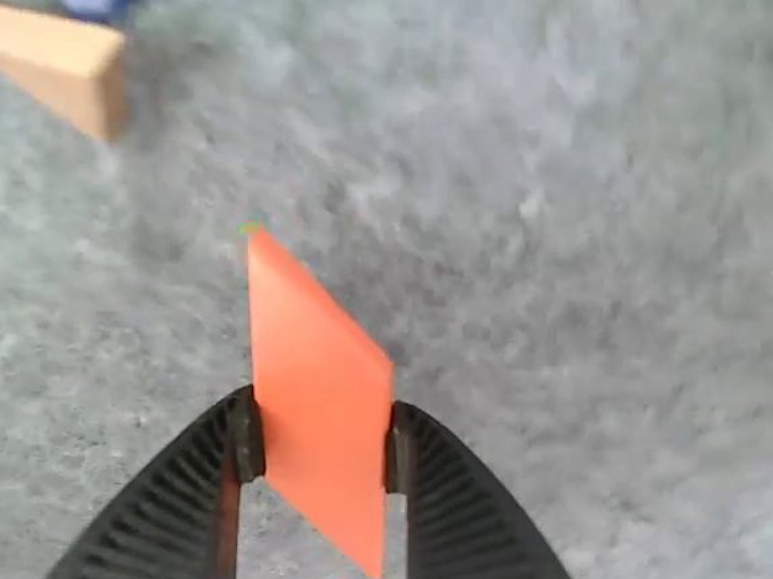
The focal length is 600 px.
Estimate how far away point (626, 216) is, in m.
0.130
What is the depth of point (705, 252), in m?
0.134
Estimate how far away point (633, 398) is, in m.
0.150
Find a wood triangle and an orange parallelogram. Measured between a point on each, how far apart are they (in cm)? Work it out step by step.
Wood triangle: pixel (43, 58), depth: about 9.4 cm
Orange parallelogram: pixel (315, 392), depth: about 11.8 cm
Difference across the image: about 6.8 cm
Depth difference = 11.8 - 9.4 = 2.4 cm
Total distance = sqrt(difference across the image^2 + depth difference^2) = sqrt(6.8^2 + 2.4^2) = 7.2 cm
